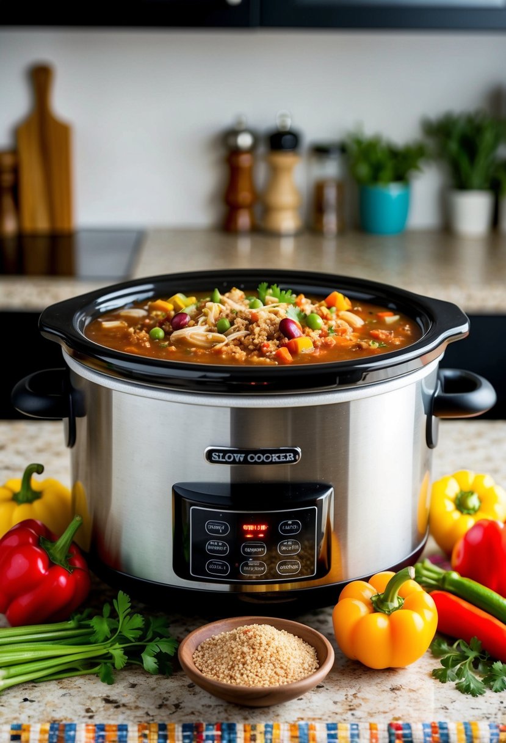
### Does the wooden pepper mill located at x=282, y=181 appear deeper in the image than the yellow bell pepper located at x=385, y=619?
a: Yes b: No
a

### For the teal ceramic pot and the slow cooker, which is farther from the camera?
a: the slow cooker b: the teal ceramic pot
b

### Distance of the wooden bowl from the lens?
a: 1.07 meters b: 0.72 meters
a

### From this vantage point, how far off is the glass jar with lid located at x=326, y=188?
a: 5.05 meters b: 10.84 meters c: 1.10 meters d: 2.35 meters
d

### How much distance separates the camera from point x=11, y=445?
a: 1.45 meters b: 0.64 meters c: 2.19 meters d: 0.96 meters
a

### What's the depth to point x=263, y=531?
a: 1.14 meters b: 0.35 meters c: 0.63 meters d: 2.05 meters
a

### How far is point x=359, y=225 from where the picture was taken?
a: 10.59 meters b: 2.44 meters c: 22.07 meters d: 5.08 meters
b

